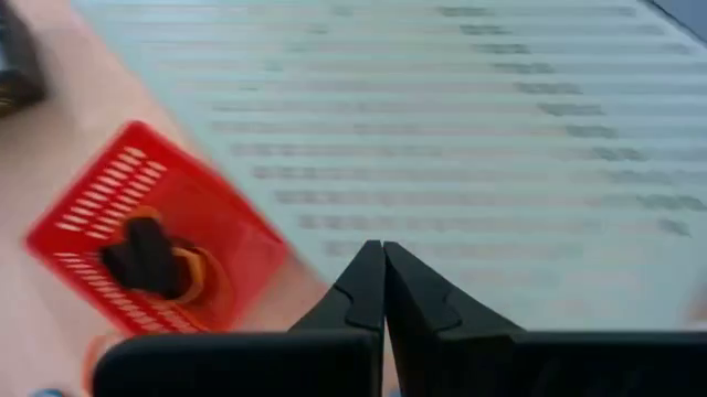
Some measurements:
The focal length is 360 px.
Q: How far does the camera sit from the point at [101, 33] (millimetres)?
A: ~347 millimetres
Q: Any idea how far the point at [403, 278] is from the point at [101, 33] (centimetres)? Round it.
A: ~41 centimetres
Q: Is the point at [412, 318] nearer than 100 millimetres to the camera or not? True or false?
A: true
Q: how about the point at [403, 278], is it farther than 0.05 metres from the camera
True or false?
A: true
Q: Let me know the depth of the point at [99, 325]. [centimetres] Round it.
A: ~28 centimetres
